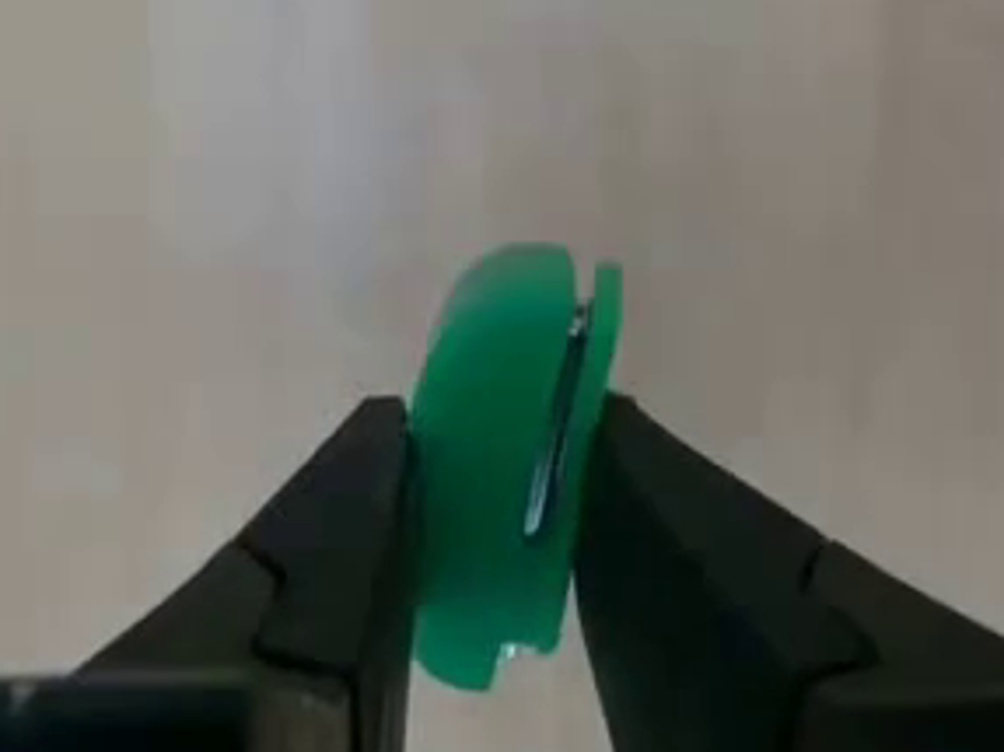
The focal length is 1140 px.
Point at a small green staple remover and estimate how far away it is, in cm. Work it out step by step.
Position in the image: (502, 456)
Endpoints: (452, 687), (538, 247)
Apparent size = √((538 − 452)² + (687 − 247)²) = 448 px
Physical size ≈ 4.0 cm
Depth = focal length × physical size / apparent size = 1140 × 4.0 / 448 = 10.2 cm
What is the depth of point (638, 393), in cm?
14.2
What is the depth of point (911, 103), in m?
0.13
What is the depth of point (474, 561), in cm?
9.6
